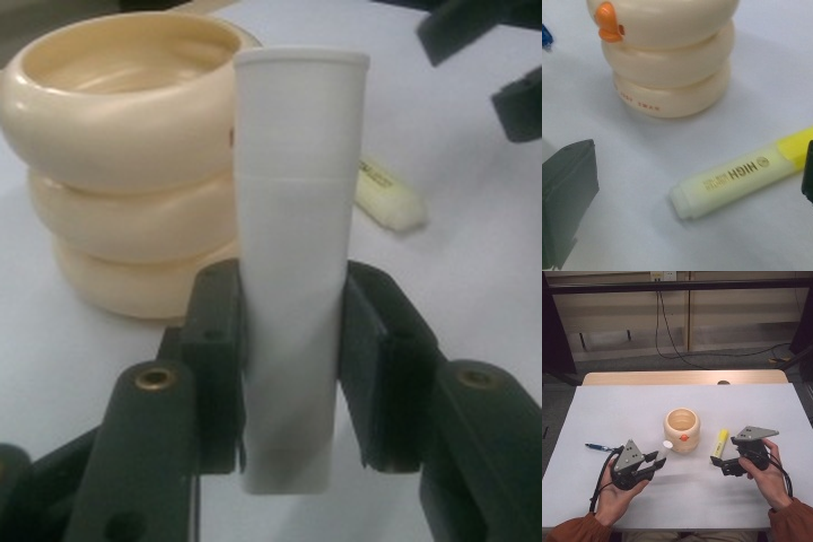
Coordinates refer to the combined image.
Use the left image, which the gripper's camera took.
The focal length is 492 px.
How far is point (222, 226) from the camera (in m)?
0.183
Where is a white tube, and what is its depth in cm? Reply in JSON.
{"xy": [294, 226], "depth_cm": 8.1}
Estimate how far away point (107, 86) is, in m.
0.216
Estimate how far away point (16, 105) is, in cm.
15.4
